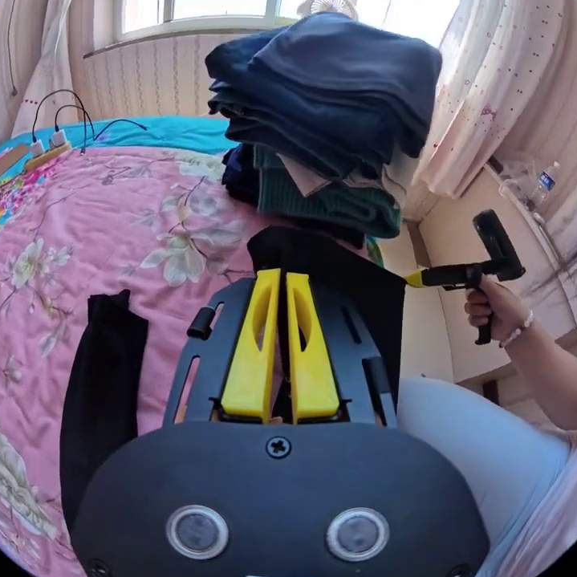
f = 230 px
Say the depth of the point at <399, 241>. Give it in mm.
1449 millimetres
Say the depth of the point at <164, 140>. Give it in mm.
524 millimetres
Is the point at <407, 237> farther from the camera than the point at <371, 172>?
yes
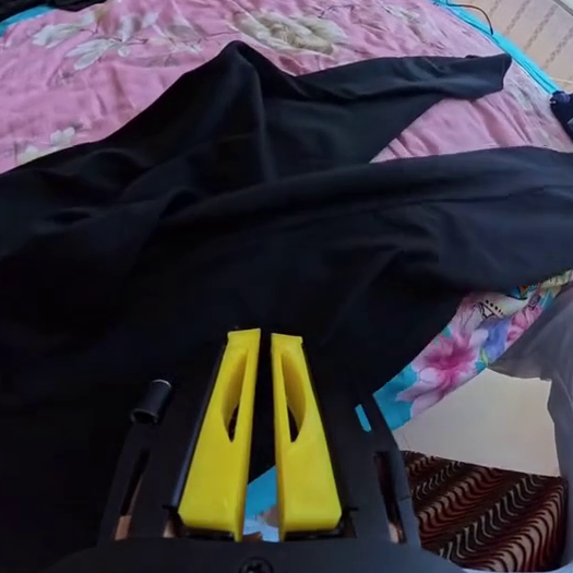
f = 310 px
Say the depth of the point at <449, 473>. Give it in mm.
483 millimetres
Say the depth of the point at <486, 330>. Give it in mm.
305 millimetres
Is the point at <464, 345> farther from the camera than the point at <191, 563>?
yes
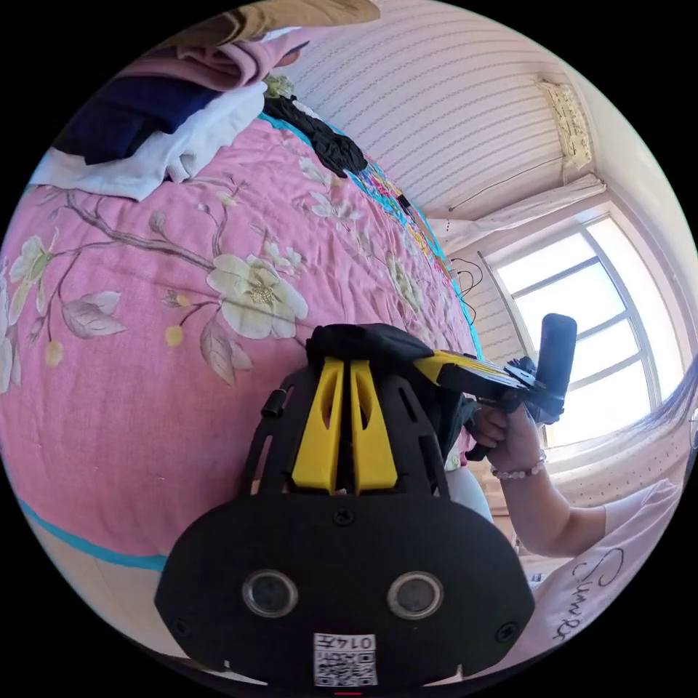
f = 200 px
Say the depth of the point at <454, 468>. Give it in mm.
492 millimetres
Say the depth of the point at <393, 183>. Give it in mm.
1400 millimetres
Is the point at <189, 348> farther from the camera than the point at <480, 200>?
no
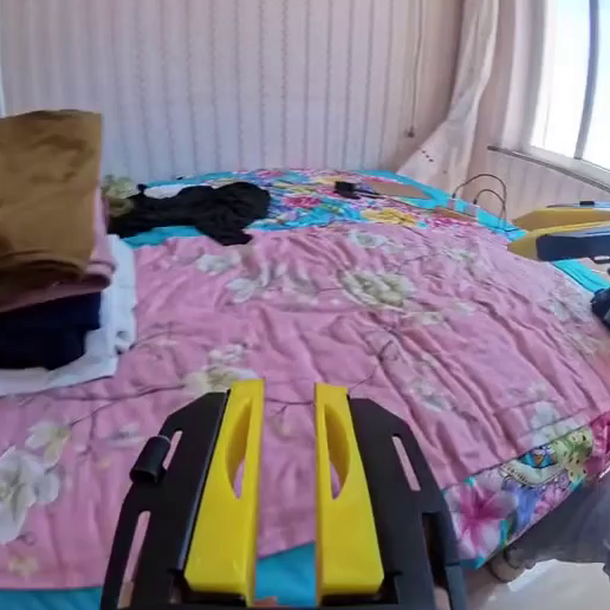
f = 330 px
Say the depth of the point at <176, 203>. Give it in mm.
1281 millimetres
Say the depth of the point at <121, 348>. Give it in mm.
512 millimetres
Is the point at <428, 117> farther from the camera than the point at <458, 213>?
yes
